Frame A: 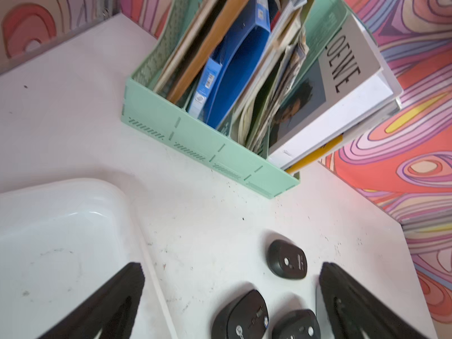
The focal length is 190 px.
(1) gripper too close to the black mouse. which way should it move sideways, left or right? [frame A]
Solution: Left.
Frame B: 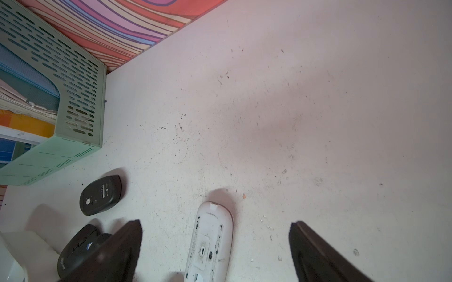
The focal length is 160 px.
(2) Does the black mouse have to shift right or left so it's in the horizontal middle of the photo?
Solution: Right.
